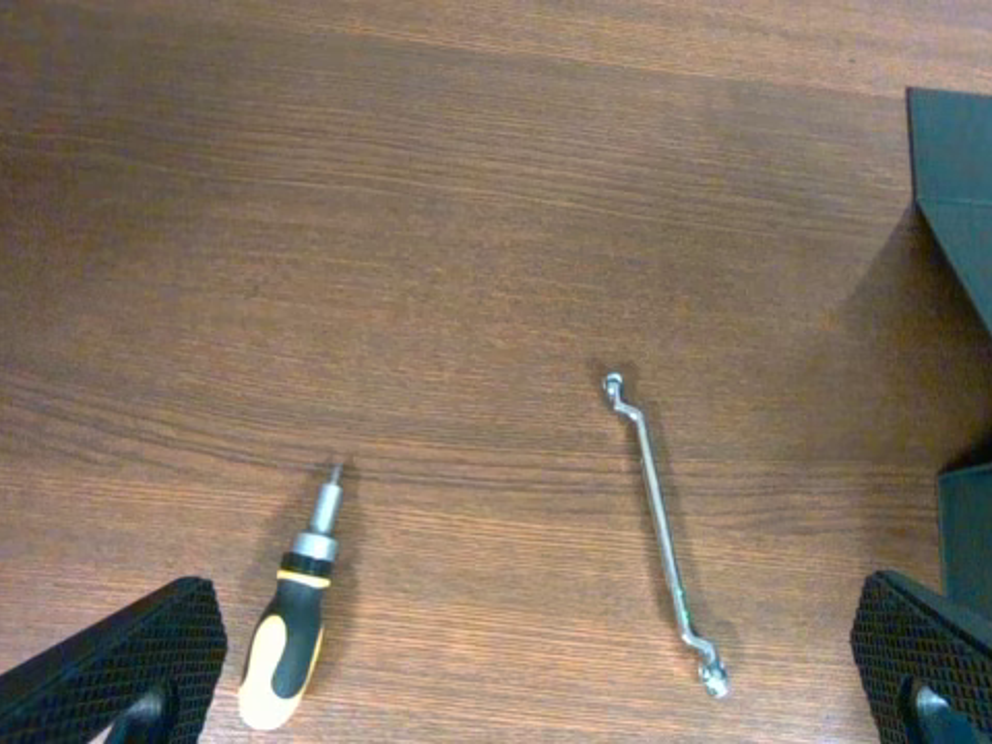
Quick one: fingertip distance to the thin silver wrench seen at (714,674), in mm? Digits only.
259
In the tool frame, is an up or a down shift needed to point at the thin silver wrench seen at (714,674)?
down
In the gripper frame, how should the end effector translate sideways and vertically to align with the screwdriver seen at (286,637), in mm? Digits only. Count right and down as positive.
[-114, 164]
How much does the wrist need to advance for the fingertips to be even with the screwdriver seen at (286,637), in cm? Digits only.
14.4
